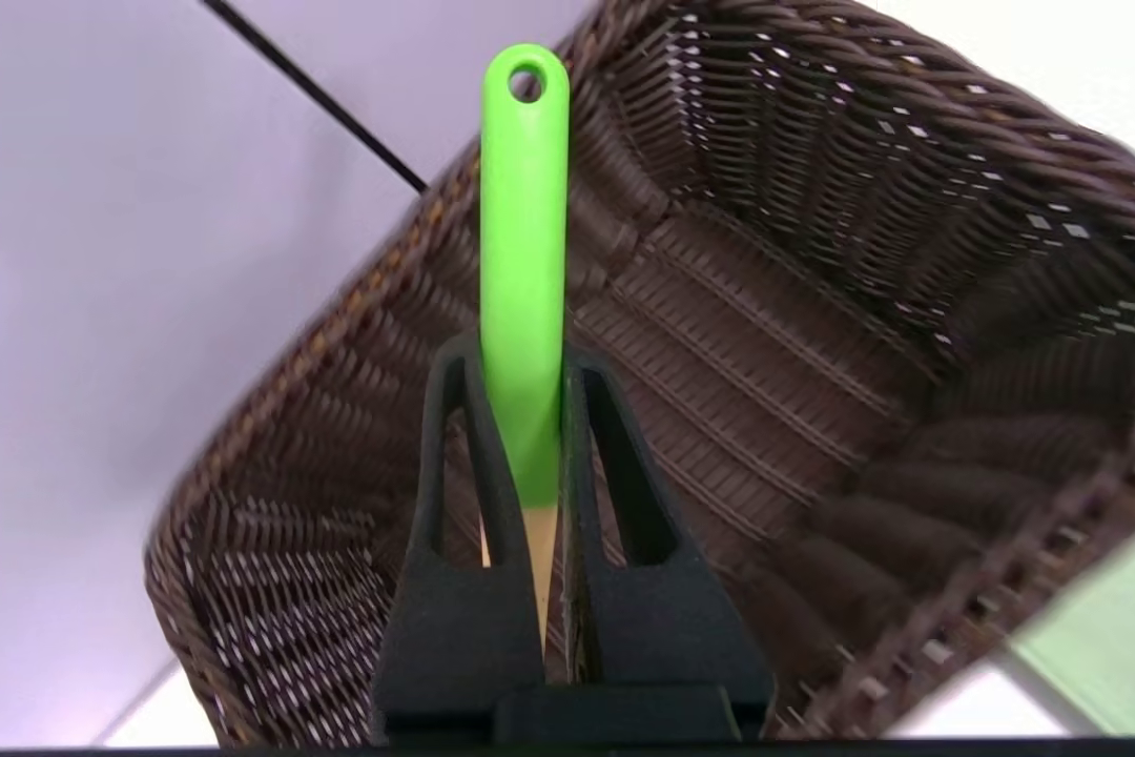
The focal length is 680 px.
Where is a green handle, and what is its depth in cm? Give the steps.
Position in the image: (527, 127)
Opposite edges: (481, 274), (564, 276)
Apparent size = √((564 − 481)² + (276 − 274)²) = 83 px
Actual size ≈ 1.4 cm
Distance = focal length × actual size ÷ apparent size = 680 × 1.4 ÷ 83 = 11.5 cm
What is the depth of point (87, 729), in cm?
37.8
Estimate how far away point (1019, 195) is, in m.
0.170
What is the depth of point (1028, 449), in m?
0.174
